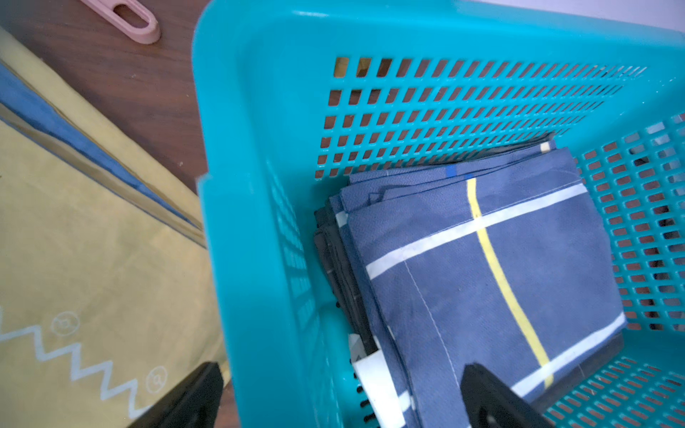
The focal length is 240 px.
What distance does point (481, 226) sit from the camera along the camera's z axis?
174 millimetres

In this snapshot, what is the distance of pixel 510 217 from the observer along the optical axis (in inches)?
7.16

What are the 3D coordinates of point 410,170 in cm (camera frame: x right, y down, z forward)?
(4.8, -3.2, 16.7)

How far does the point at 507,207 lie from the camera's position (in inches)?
7.20

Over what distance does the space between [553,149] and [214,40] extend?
0.849ft

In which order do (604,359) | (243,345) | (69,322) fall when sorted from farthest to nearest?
(604,359) → (69,322) → (243,345)

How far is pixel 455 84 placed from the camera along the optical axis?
0.123m

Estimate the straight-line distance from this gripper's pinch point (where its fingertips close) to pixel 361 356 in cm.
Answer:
5.7

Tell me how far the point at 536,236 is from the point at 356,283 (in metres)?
0.146

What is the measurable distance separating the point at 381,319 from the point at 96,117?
20.5 centimetres

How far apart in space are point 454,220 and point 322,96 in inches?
4.71

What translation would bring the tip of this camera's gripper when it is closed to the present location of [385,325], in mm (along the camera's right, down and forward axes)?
(25, 7, 44)

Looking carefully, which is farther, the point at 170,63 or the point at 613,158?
the point at 613,158

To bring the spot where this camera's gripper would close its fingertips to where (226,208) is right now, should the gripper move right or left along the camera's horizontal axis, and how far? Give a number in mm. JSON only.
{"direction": "left", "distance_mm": 30}

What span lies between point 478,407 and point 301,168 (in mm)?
127

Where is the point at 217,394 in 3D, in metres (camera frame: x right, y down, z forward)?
(-0.046, 0.061, 0.088)

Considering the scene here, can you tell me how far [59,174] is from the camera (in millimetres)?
129

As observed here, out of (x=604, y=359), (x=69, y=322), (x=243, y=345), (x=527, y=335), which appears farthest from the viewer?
(x=604, y=359)

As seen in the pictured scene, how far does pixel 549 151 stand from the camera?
201 mm

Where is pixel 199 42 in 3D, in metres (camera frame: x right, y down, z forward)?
(-0.042, -0.049, 0.070)

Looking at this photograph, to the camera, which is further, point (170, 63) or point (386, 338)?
point (170, 63)

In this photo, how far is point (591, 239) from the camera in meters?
0.192

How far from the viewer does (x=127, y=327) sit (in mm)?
125

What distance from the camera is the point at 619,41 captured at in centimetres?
12.8

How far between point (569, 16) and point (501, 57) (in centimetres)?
4.2

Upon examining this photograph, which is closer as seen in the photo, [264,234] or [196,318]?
[264,234]

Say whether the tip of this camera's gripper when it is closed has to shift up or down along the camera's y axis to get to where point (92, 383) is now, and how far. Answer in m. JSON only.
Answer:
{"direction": "down", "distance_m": 0.025}
